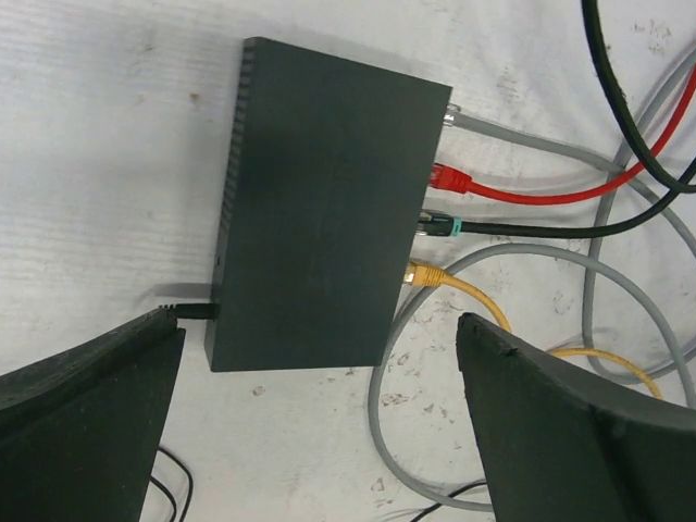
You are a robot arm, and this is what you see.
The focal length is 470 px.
depth of the surface at (197, 28): 200 millimeters
depth of the surface at (203, 228): 233 millimeters
nearest to cam (the surface at (588, 333)|the surface at (116, 289)): the surface at (116, 289)
depth reading for the surface at (280, 321): 240 millimeters
